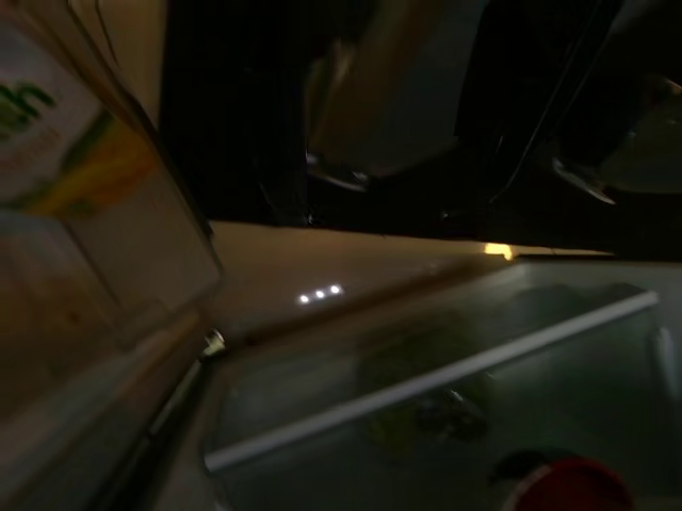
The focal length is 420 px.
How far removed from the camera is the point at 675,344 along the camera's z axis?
0.441m

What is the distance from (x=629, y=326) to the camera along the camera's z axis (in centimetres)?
46.2

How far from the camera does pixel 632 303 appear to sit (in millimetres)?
439

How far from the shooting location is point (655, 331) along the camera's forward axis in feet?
1.483
